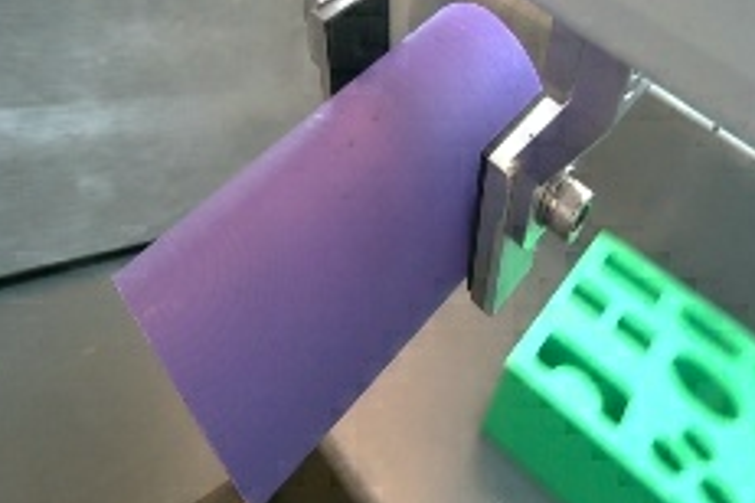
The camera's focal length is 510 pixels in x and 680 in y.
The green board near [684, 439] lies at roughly 34.0 centimeters from the camera.
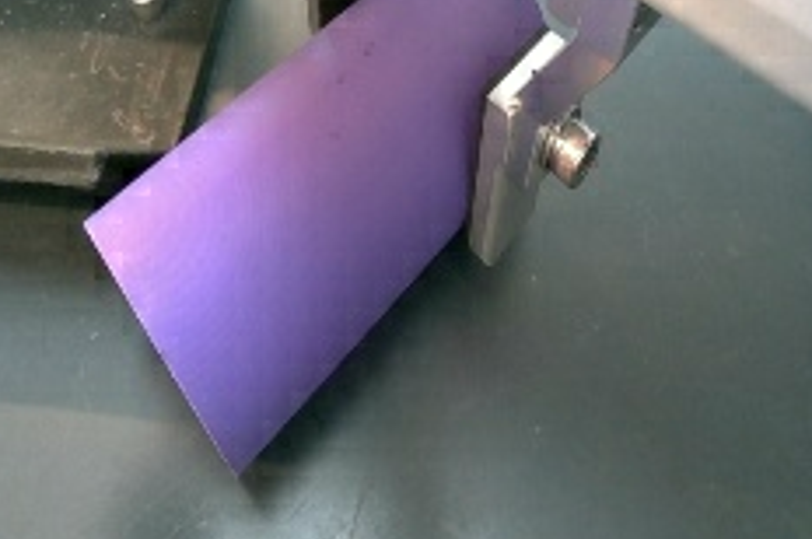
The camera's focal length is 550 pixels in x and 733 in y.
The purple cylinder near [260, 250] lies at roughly 11.0 centimeters from the camera.
